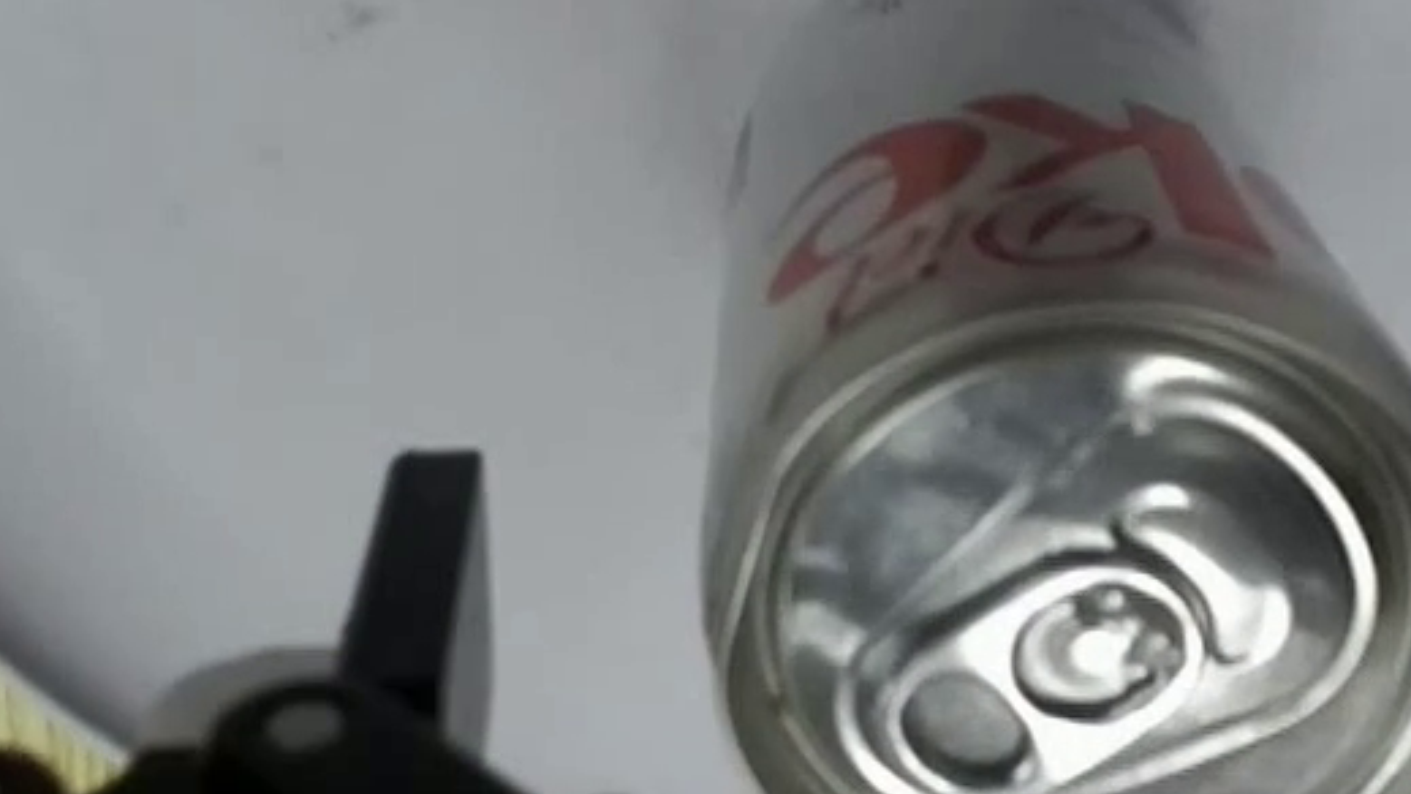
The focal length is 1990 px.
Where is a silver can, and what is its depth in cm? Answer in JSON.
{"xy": [1096, 580], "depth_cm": 13.8}
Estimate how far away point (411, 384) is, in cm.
25.6
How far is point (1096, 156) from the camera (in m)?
0.155
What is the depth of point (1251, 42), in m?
0.231
